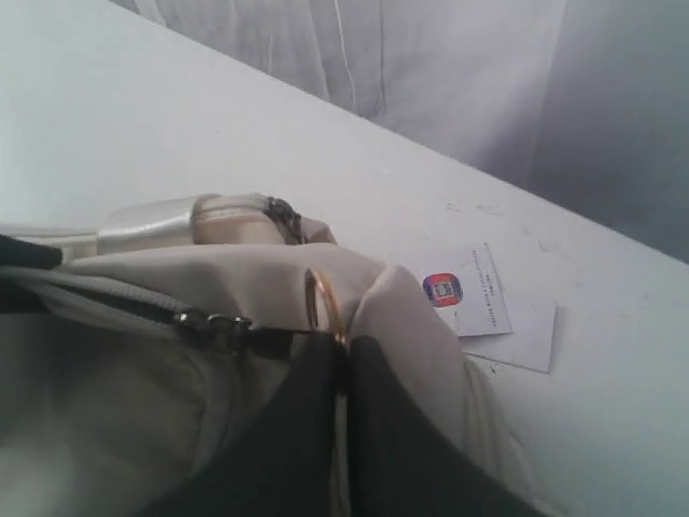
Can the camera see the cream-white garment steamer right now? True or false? False
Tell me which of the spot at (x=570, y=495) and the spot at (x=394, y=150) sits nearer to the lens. The spot at (x=570, y=495)
